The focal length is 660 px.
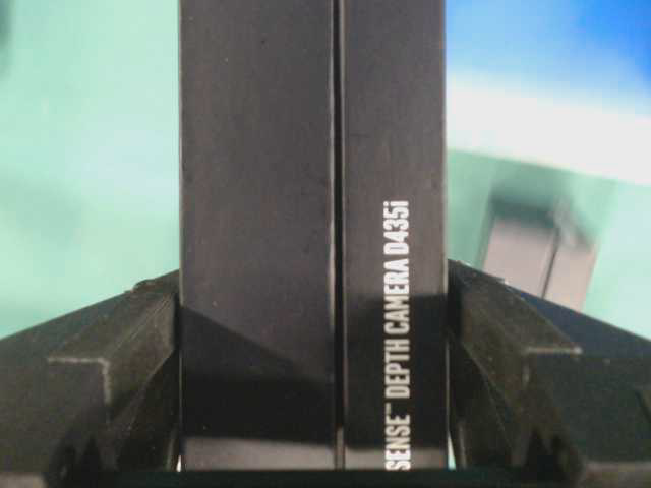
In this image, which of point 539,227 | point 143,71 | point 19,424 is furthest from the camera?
point 143,71

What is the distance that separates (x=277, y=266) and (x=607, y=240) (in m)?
0.348

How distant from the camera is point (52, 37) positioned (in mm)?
459

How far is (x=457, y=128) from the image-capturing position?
402mm

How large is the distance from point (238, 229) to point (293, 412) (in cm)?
3.5

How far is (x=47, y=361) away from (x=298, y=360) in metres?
0.044

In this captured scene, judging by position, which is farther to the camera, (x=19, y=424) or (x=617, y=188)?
(x=617, y=188)

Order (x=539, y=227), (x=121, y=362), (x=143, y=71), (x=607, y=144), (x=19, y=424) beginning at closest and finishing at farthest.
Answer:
(x=19, y=424) < (x=121, y=362) < (x=539, y=227) < (x=607, y=144) < (x=143, y=71)

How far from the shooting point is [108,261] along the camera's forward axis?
48.4 centimetres

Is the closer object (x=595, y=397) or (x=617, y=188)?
(x=595, y=397)

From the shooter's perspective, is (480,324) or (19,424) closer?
(19,424)

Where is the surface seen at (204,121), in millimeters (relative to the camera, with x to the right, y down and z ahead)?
(-20, -23, 114)

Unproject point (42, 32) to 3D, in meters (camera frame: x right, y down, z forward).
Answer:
(-0.195, -0.154, 0.460)

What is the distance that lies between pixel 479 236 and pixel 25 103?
0.333 m

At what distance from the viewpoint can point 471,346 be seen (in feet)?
0.406

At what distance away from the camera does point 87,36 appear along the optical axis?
0.454 m

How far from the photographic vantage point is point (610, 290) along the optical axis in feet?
1.379

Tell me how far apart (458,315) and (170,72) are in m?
0.369

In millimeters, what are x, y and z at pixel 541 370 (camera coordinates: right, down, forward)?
(31, 16, 92)

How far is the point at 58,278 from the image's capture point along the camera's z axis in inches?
19.68

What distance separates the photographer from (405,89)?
0.116 metres

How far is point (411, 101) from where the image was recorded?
116 mm

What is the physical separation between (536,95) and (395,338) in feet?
0.990
